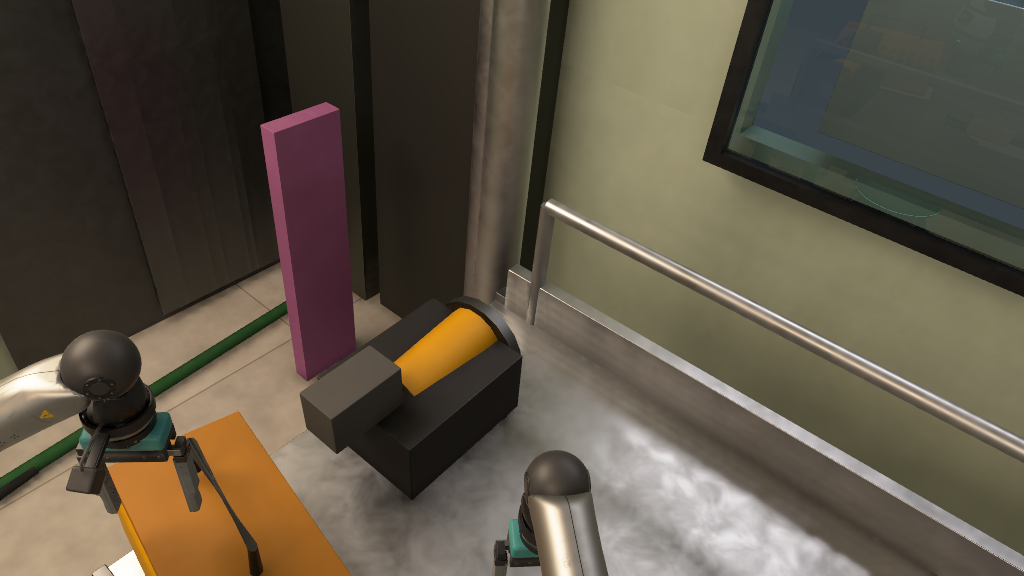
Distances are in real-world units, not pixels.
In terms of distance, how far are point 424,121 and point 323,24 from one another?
45.3 cm

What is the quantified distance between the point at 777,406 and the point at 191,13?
6.873 ft

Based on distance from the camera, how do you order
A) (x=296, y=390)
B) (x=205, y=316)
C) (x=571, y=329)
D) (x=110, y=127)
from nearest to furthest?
1. (x=571, y=329)
2. (x=110, y=127)
3. (x=296, y=390)
4. (x=205, y=316)

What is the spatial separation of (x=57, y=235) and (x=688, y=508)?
80.35 inches

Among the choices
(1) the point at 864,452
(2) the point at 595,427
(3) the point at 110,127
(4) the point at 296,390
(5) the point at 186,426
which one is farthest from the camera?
(4) the point at 296,390

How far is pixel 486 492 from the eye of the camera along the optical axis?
3.767ft

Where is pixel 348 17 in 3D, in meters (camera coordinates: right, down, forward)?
(-0.487, -0.806, 2.142)

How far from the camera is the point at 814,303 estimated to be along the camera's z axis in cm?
185.3

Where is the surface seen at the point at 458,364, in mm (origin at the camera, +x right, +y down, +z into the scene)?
(-87, 124, 1168)

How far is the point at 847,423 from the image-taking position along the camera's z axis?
76.79 inches

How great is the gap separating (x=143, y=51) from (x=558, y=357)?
1601 millimetres

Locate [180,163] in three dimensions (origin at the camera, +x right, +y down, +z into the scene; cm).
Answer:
(-109.5, -41.1, 237.2)

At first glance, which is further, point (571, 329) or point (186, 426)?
point (186, 426)

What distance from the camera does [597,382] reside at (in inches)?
53.45

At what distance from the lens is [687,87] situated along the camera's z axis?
181.2 cm

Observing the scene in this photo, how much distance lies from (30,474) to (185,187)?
99.0 cm

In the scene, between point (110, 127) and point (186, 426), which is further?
point (186, 426)

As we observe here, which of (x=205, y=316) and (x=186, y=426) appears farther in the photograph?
(x=205, y=316)

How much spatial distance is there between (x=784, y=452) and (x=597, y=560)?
646mm

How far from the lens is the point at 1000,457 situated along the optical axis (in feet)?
5.63

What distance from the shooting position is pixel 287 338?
8.663ft

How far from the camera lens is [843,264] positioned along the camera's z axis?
175.5cm

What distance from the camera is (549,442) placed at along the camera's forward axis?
4.059 ft
